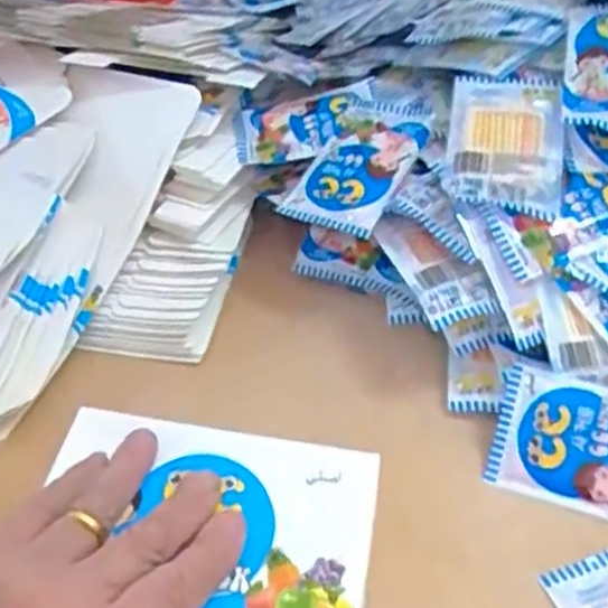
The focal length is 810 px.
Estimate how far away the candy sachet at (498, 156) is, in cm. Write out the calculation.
Edges: (540, 81), (541, 218)
Physical size: about 8.1 cm
Size in the image = sqrt((541 - 540)^2 + (218 - 81)^2) = 137 px
Depth = focal length * physical size / size in the image = 810 * 8.1 / 137 = 47.9 cm
